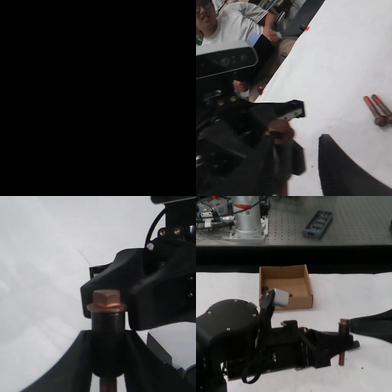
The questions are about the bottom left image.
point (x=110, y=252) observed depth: 651 mm
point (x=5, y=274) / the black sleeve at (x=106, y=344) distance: 353 mm
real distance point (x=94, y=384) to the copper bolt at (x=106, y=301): 306 mm
